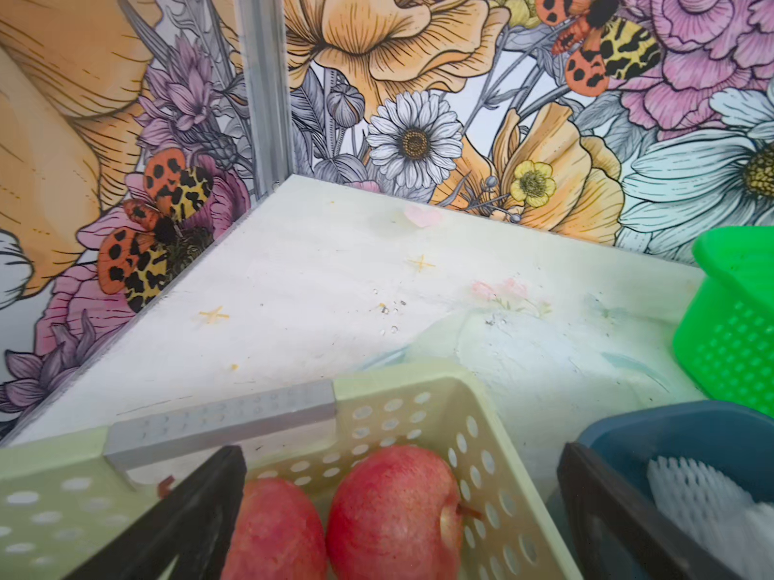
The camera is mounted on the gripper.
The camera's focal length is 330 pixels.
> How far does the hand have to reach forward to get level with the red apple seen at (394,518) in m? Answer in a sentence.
The forward offset of the red apple seen at (394,518) from the gripper's fingertips along the gripper's axis is 0.014 meters.
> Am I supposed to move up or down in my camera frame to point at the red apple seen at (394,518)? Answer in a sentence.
For the jaws to point directly at the red apple seen at (394,518), the camera frame direction is down.
